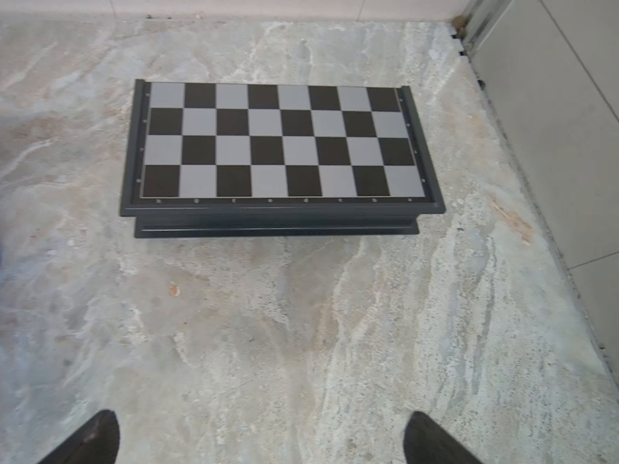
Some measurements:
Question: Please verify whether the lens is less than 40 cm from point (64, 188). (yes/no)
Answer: yes

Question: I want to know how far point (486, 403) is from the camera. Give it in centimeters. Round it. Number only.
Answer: 24

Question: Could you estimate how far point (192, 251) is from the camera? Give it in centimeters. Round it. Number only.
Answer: 24

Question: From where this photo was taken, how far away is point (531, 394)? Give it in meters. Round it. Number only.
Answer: 0.25

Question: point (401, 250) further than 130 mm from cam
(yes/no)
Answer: yes

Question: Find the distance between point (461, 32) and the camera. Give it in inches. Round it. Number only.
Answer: 18

